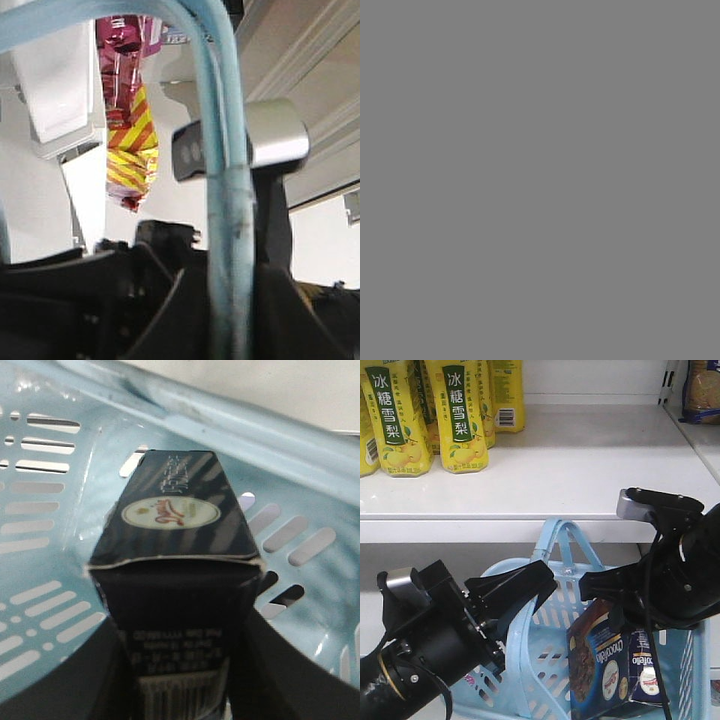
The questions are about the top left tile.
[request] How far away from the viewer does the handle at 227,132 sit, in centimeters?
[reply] Approx. 11.5 centimeters
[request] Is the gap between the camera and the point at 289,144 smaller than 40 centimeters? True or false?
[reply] True
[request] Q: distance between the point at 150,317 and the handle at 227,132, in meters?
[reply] Approx. 0.126 meters
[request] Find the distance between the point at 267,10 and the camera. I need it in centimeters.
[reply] Approx. 91.7 centimeters
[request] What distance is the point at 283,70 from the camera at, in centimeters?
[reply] Approx. 83.0 centimeters
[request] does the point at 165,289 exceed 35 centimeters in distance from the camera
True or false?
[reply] False
